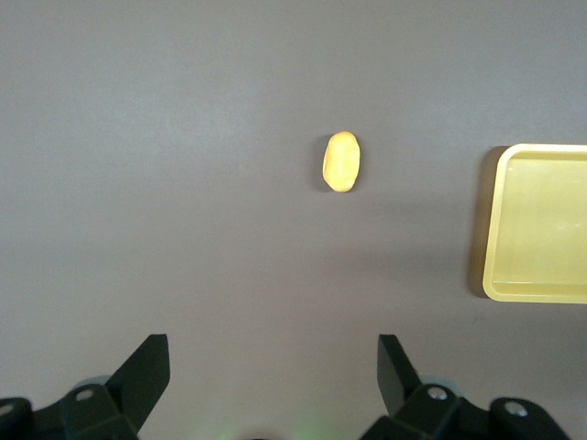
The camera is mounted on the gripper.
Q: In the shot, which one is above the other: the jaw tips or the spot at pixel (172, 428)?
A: The jaw tips.
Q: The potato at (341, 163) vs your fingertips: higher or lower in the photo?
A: Higher.
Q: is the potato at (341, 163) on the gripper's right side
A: Yes.
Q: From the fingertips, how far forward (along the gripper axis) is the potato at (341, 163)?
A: Roughly 38.7 cm.
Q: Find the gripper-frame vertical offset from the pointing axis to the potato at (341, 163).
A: Up by 12.0 cm.
